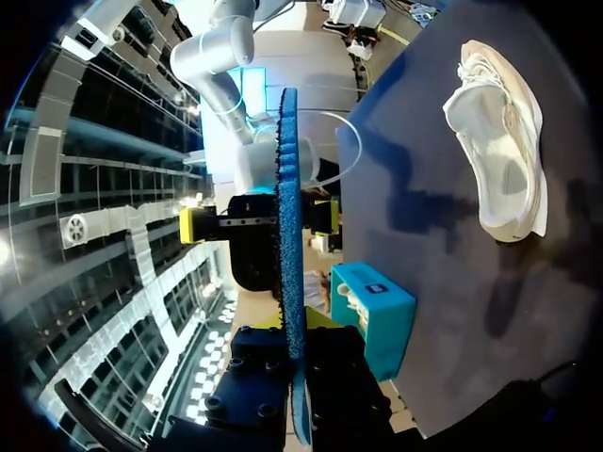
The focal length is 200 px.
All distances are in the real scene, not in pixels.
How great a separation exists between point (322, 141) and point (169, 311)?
5.725 m

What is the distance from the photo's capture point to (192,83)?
318 millimetres

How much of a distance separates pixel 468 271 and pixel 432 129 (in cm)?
29.2

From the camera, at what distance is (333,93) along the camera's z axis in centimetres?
192.2

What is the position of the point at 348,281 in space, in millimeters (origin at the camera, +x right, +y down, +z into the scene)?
(151, 156, 594)

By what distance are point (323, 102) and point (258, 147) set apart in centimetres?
210.0

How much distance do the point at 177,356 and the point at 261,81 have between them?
20.865 ft

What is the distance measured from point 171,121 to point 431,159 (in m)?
7.027

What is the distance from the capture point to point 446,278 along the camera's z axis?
0.317 meters

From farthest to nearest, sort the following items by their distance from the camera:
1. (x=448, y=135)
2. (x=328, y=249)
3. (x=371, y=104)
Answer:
(x=328, y=249) > (x=371, y=104) > (x=448, y=135)

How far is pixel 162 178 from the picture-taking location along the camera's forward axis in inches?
193.59

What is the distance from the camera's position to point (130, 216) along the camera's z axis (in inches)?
130.27

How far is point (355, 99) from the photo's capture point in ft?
6.467

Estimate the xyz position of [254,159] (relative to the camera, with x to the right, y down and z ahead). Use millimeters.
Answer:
(-83, -132, 348)

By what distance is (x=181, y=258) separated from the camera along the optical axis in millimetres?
5225

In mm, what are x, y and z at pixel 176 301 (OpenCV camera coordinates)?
(-3715, 2149, 4931)

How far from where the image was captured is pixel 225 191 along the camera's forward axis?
2.264 metres

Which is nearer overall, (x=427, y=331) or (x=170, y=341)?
(x=427, y=331)

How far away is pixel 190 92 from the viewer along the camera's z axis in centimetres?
491.4

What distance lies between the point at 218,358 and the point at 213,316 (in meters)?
1.708

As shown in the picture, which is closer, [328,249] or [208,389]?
[328,249]

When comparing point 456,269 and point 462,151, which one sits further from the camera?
point 456,269

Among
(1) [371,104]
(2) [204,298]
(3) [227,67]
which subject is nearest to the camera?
(3) [227,67]
